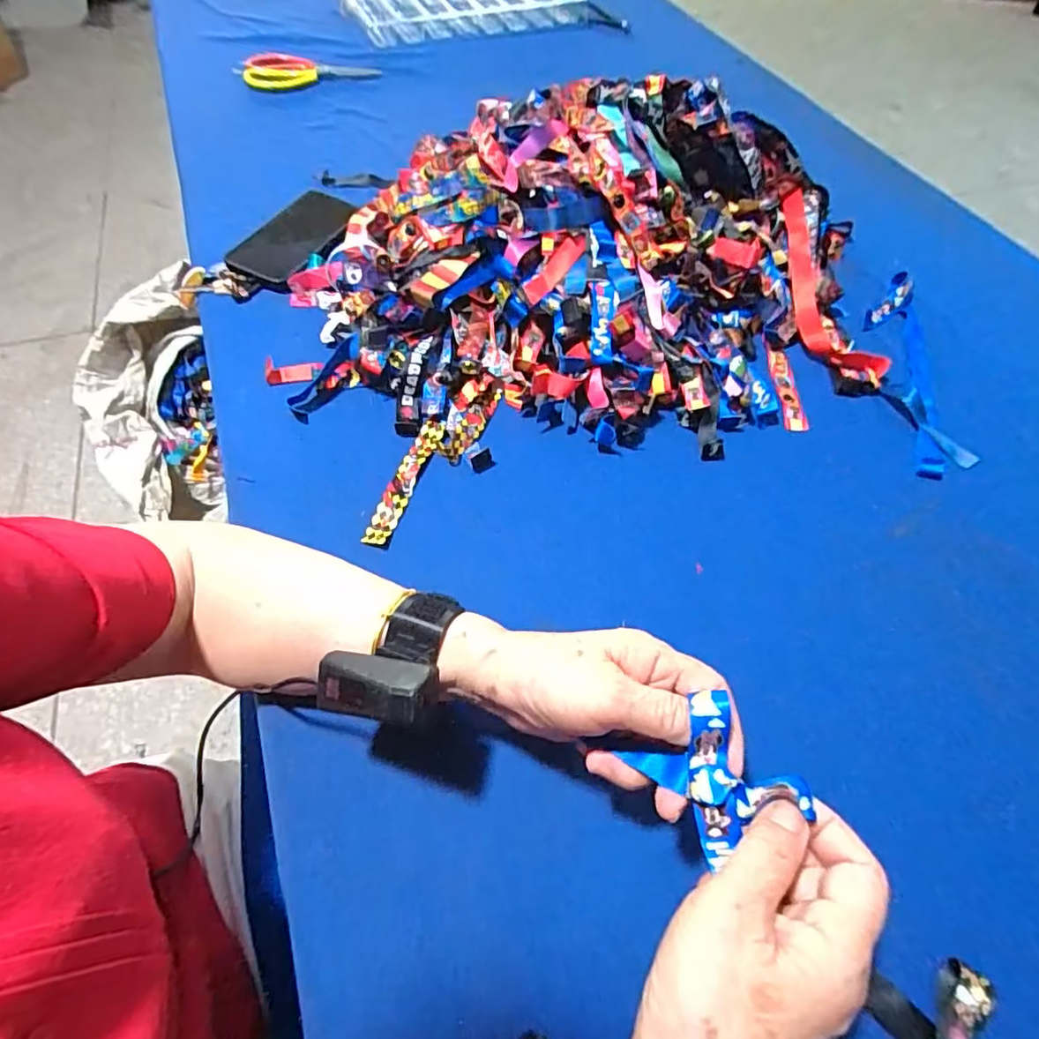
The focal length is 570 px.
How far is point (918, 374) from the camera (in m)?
0.578
